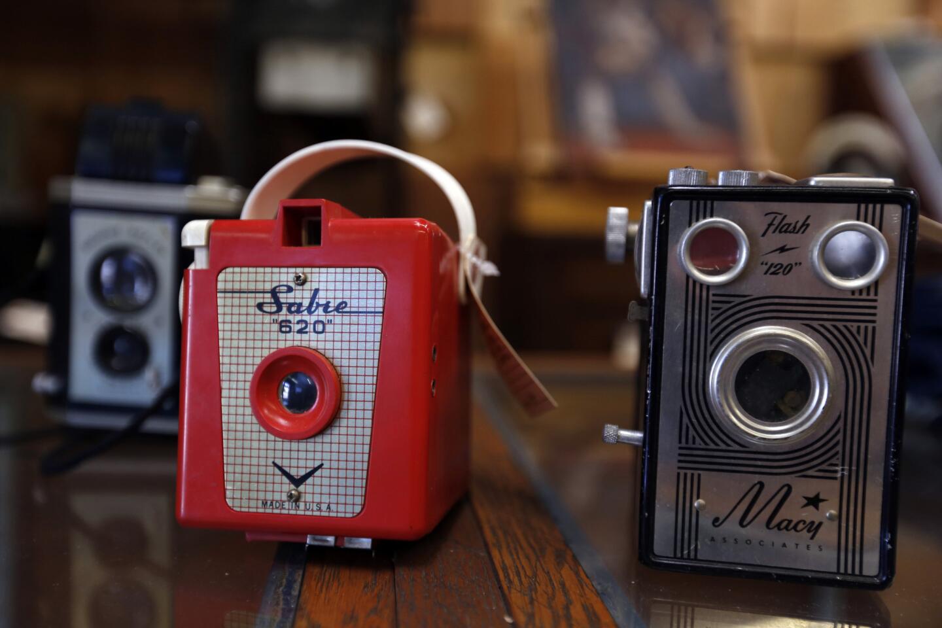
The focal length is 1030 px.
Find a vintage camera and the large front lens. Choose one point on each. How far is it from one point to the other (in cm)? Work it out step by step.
Vintage camera: pixel (770, 374), depth ≈ 31.0 cm
Large front lens: pixel (772, 386), depth ≈ 31.0 cm
Offset in the image plane ≈ 0.4 cm
Depth offset = 31.0 - 31.0 = 0.0 cm
Total distance = √(offset in the image plane² + depth offset²) = √(0.4² + 0.0²) = 0.4 cm
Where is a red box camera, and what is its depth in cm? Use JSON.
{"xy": [321, 375], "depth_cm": 31.4}
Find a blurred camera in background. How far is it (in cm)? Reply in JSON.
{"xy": [124, 263], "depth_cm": 43.8}
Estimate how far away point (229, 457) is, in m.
0.318
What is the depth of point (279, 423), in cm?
31.7
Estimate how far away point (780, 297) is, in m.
0.306
